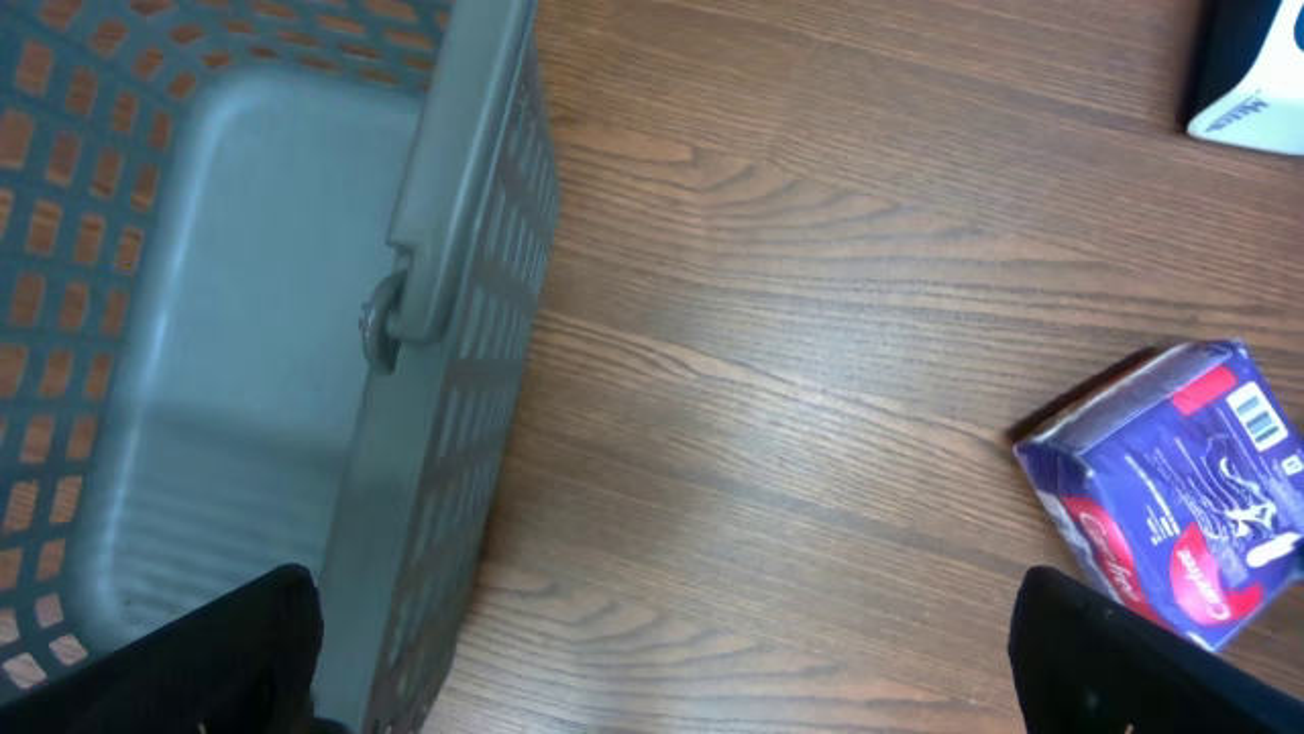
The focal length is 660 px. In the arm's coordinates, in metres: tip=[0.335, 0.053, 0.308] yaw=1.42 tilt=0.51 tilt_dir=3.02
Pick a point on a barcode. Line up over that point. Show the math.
Barcode: pixel (1247, 400)
Where the gripper would land: (658, 449)
Error right in the image ≈ 0.297 m
Error up in the image ≈ 0.034 m
Image right, in the arm's axes = (cos(yaw), sin(yaw)) = (cos(1.42), sin(1.42)) = (0.150, 0.989)
Image up, in the arm's axes = (-sin(yaw), cos(yaw)) = (-0.989, 0.150)
Move = error right · image right + error up · image up = 0.297 · (0.150, 0.989) + 0.034 · (-0.989, 0.150) = (0.011, 0.299) m
Target = tip + move = (0.335, 0.053) + (0.011, 0.299) = (0.346, 0.352) m
Distance to move = √(0.011² + 0.299²) = 0.299 m
Already lined up (within 0.02 m)? 0.299 ≥ 0.02, so no
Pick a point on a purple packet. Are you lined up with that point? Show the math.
Purple packet: pixel (1166, 461)
Where the gripper would land: (658, 449)
Error right in the image ≈ 0.254 m
Error up in the image ≈ 0.003 m
Image right, in the arm's axes = (cos(yaw), sin(yaw)) = (cos(1.42), sin(1.42)) = (0.150, 0.989)
Image up, in the arm's axes = (-sin(yaw), cos(yaw)) = (-0.989, 0.150)
Move = error right · image right + error up · image up = 0.254 · (0.150, 0.989) + 0.003 · (-0.989, 0.150) = (0.035, 0.252) m
Target = tip + move = (0.335, 0.053) + (0.035, 0.252) = (0.370, 0.305) m
Distance to move = √(0.035² + 0.252²) = 0.254 m
Lined up (within 0.02 m)? 0.254 ≥ 0.02, so no
